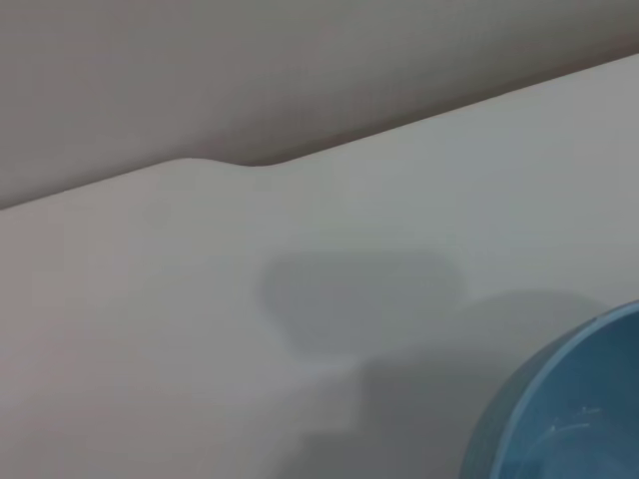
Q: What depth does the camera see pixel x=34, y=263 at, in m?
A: 0.334 meters, roughly.
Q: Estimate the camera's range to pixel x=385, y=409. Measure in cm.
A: Pixel x=385, y=409 sits about 28.6 centimeters away.
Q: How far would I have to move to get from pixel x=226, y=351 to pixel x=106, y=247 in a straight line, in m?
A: That's roughly 0.093 meters.
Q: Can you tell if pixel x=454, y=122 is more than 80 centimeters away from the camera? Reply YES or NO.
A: NO
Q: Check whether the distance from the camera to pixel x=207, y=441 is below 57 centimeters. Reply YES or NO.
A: YES
